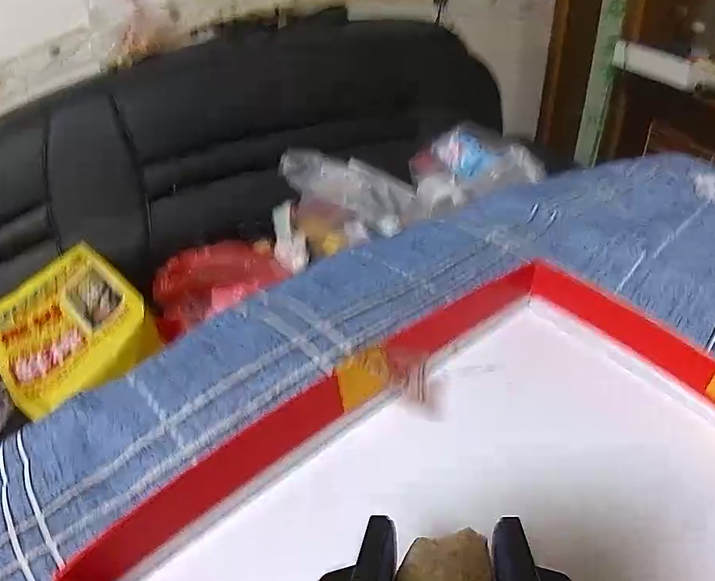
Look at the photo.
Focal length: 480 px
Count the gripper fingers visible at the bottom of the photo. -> Two fingers
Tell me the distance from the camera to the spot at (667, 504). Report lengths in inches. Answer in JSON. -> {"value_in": 5.7}
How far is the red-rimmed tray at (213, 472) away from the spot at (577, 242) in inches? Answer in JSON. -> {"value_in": 10.9}
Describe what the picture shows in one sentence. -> A gripper holds a rough tan object over a white surface with a red and yellow rim, set on a blue checked cloth, with a black sofa holding plastic bags and a yellow package behind it.
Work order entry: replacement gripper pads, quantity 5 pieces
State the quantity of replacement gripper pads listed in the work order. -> 5 pieces
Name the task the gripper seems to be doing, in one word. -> Grasping
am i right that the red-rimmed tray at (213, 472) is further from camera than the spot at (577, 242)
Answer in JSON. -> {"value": false}
